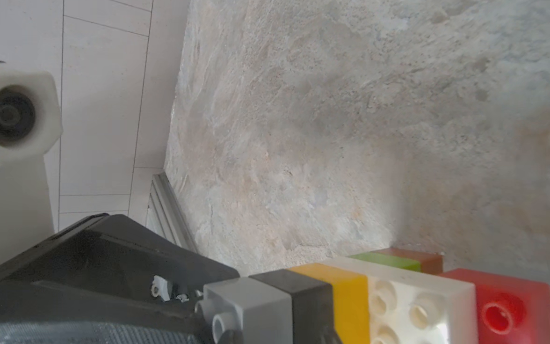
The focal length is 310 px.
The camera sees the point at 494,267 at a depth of 0.142 m.
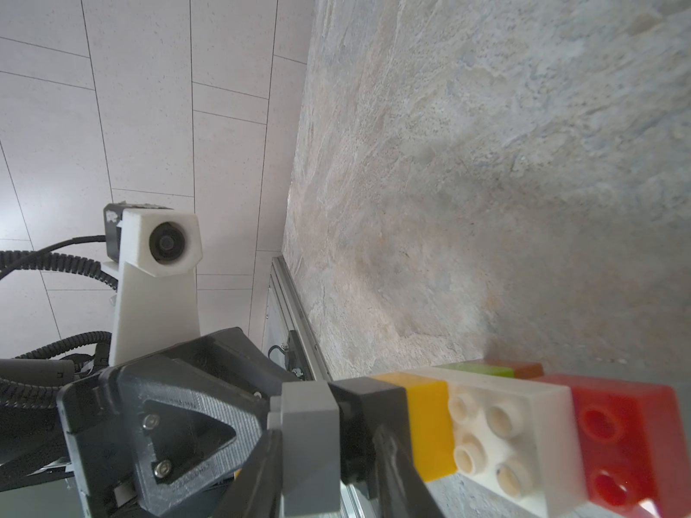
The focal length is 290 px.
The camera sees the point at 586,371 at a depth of 0.125 m.
